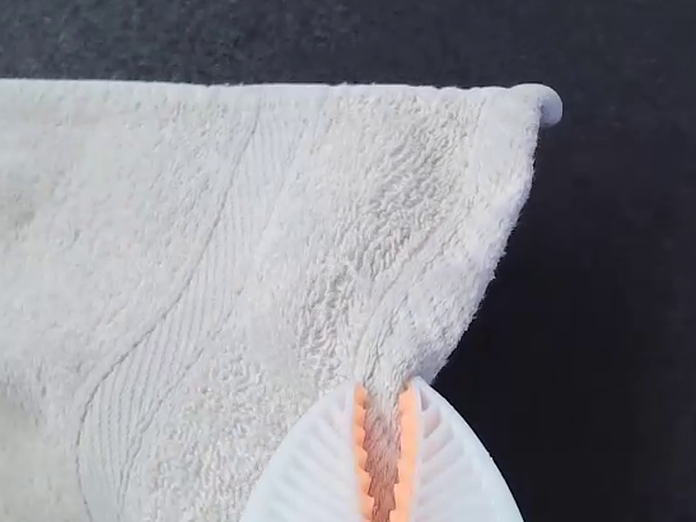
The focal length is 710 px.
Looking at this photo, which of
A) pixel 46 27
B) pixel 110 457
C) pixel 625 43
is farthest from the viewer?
pixel 46 27

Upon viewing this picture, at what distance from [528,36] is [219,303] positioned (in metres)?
0.132

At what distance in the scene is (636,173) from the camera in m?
0.191

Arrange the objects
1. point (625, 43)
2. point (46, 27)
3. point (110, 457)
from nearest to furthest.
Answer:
point (110, 457)
point (625, 43)
point (46, 27)

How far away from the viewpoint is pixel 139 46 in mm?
244

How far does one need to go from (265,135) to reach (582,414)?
11.7 cm

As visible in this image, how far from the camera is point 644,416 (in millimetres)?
163

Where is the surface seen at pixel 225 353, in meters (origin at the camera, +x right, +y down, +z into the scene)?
(-0.031, 0.023, 0.175)

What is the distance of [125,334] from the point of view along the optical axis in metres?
0.183

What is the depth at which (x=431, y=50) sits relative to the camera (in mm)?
220

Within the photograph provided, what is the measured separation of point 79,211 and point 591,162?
0.157 meters

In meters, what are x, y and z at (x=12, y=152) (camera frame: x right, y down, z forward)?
(-0.119, -0.039, 0.217)

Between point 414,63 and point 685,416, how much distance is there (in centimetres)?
13.7

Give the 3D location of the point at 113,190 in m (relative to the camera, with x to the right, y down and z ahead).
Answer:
(-0.073, -0.022, 0.205)

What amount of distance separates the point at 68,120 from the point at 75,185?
0.028 metres

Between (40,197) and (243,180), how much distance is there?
74 millimetres

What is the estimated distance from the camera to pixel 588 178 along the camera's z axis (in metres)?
0.192

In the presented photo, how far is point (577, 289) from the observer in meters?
0.180

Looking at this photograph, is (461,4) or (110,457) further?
(461,4)

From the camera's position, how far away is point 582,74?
0.680 feet

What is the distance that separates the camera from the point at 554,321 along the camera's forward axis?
0.584 ft

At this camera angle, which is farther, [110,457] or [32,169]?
[32,169]

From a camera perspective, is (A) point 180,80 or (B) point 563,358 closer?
(B) point 563,358
